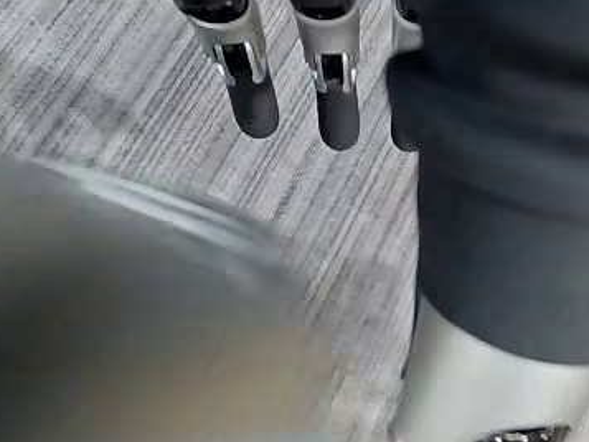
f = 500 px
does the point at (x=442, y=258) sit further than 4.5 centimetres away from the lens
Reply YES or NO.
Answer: YES
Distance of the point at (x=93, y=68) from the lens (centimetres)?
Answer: about 54.9 centimetres
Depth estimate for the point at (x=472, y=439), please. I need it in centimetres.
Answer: about 9.6 centimetres
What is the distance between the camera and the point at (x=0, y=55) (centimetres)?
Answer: about 53.6 centimetres
